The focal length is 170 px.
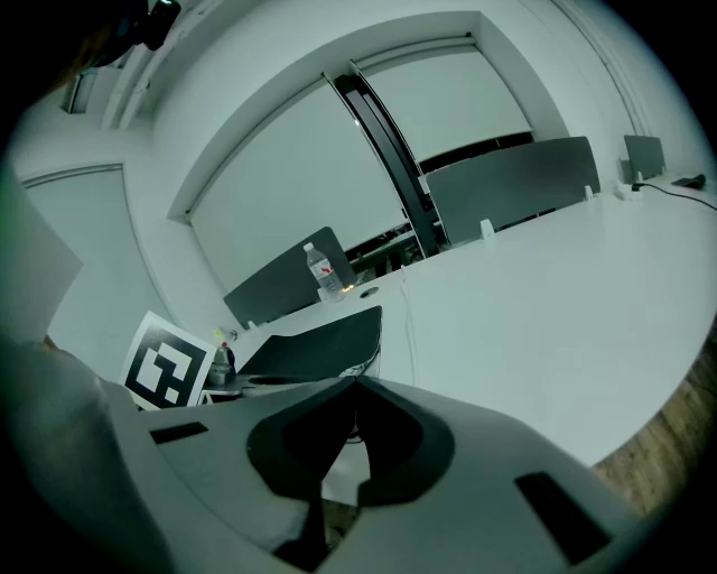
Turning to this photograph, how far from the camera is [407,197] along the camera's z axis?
26.66 inches

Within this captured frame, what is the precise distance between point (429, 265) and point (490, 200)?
298 millimetres

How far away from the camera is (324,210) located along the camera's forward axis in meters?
0.728

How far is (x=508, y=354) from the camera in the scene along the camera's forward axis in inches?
5.73

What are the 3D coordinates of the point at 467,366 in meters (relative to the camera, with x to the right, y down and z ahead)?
(0.126, 0.088, 0.165)

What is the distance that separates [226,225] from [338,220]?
0.724m

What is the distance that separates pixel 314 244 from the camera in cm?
59.1

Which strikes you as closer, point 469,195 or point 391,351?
point 391,351

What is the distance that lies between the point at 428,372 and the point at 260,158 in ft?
3.559

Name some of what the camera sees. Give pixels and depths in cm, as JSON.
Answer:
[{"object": "mat", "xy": [314, 342], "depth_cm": 39.7}]

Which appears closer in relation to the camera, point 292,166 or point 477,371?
point 477,371

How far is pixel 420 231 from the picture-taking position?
28.20 inches

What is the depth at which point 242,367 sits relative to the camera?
45.4 cm

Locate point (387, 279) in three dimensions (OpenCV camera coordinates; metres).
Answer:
(0.097, -0.033, 0.564)

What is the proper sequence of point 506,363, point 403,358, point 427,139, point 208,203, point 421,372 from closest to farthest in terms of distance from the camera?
point 506,363 → point 421,372 → point 403,358 → point 427,139 → point 208,203

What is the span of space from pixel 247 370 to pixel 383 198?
31.51 inches

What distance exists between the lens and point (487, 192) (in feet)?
1.353

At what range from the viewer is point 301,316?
643 mm
